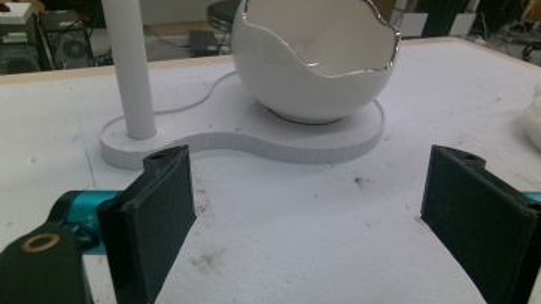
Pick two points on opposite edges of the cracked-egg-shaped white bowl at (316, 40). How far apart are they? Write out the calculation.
True size: about 12.9 cm
Edge pixels: (233, 53), (395, 53)
Apparent size = 395 - 233 = 162 px
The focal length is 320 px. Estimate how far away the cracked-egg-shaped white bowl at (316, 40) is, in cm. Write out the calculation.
Depth = focal length * true size / apparent size = 320 * 12.9 / 162 = 25.5 cm
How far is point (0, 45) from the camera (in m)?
1.083
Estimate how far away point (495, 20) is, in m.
3.378
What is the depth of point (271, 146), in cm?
25.2
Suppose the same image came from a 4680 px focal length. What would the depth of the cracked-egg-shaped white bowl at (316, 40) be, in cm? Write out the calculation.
Depth = focal length * true size / apparent size = 4680 * 12.9 / 162 = 372.7 cm
